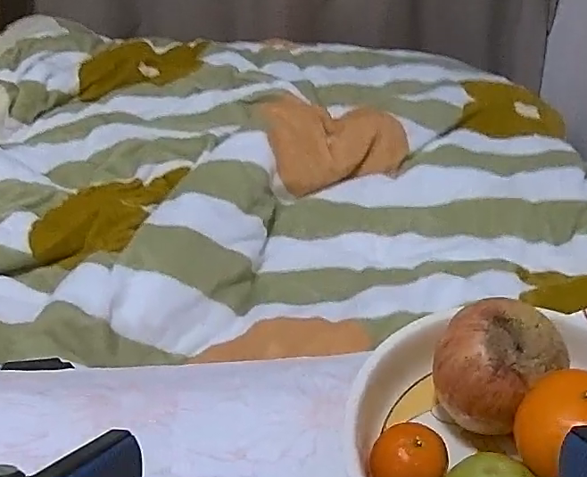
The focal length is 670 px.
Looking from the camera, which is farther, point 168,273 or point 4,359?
point 168,273

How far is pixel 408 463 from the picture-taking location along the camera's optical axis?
0.951ft

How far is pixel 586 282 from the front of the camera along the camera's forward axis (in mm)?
617

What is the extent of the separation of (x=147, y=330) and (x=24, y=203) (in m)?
0.292

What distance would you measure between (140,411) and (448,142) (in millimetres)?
738

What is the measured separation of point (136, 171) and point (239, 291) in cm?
27.1

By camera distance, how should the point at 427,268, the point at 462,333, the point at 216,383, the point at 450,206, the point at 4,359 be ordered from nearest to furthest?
the point at 462,333 < the point at 216,383 < the point at 4,359 < the point at 427,268 < the point at 450,206

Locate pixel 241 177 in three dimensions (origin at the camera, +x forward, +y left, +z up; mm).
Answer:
(800, 63, 73)

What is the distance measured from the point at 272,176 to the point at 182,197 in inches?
5.13

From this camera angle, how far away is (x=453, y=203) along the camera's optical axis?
2.797 feet

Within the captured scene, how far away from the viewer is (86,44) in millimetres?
1188

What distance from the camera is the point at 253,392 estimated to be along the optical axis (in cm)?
36.5

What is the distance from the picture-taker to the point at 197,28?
1.393 meters

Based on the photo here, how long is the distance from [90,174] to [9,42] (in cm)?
51.1

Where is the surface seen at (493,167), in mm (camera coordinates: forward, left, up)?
(914, -282, 104)

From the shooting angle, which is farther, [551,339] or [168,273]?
[168,273]

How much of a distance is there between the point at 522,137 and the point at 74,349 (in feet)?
2.468

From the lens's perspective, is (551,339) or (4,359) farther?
(4,359)

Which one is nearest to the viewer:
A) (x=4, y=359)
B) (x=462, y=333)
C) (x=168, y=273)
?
(x=462, y=333)

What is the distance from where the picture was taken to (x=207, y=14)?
137.4 cm

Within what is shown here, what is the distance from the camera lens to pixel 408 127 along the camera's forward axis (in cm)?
97.5

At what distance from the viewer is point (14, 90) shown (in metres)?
1.022

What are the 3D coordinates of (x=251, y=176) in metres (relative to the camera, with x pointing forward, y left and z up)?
(0.809, 0.052, 0.075)
